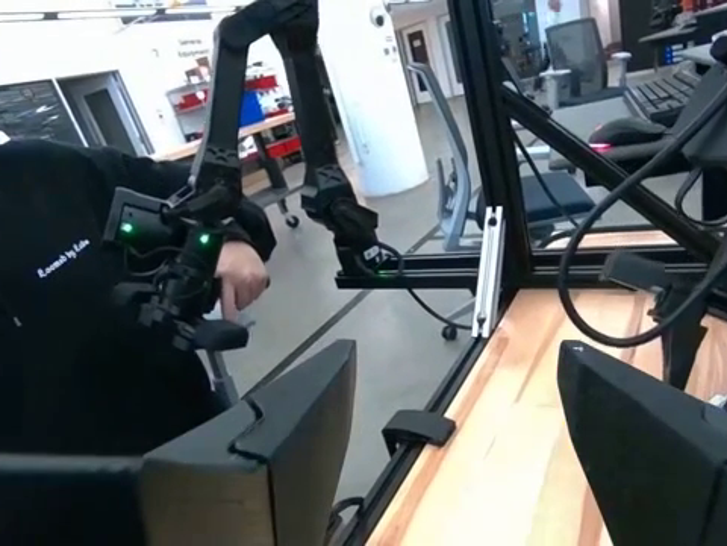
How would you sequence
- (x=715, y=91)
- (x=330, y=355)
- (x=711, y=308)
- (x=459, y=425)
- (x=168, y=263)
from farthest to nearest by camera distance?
(x=168, y=263) > (x=459, y=425) > (x=711, y=308) > (x=715, y=91) > (x=330, y=355)

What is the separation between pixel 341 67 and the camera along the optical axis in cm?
386.6

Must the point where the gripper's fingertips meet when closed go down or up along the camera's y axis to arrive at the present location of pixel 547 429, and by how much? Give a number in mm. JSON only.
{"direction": "down", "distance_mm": 103}

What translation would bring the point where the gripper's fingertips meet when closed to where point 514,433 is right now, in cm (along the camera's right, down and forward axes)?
(9.8, 10.7, 26.9)

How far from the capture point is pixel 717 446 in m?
0.06

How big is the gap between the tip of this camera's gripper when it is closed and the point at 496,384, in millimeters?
356

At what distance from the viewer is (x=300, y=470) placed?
0.07m

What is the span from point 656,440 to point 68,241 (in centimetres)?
53.9

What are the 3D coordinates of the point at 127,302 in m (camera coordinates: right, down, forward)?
(-0.224, 0.028, 0.494)

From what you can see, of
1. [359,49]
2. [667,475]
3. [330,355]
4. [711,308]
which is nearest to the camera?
[667,475]

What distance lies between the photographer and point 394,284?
0.70 m

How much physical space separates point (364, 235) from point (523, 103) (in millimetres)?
298

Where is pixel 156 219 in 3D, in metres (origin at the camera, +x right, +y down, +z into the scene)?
(-0.203, -0.053, 0.508)

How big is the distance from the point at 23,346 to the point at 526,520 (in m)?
0.42

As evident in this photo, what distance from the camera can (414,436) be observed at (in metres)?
0.40

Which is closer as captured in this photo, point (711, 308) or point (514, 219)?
point (711, 308)

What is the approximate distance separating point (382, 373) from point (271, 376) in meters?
0.56

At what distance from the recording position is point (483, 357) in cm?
48.3

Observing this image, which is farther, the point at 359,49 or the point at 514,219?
the point at 359,49

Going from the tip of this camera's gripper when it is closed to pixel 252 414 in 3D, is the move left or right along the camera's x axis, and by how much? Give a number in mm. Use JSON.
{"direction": "left", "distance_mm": 37}

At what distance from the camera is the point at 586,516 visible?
29.4cm

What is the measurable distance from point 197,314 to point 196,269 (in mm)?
44

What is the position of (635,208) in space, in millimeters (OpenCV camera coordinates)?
(276, -66, 475)

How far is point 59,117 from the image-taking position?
15.853 ft

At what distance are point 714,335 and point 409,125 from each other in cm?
390.8

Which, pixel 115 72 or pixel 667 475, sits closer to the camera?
pixel 667 475

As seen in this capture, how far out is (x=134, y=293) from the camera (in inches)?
19.25
